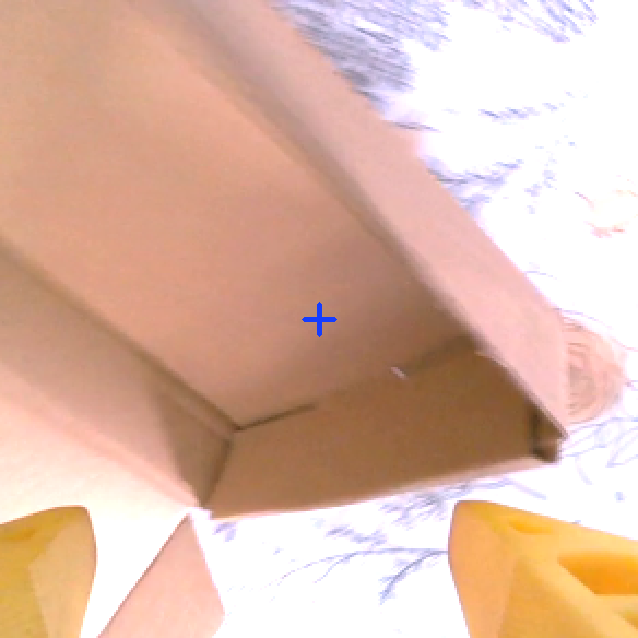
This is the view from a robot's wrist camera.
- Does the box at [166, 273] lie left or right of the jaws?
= left
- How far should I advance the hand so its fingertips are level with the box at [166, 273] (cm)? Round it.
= 10
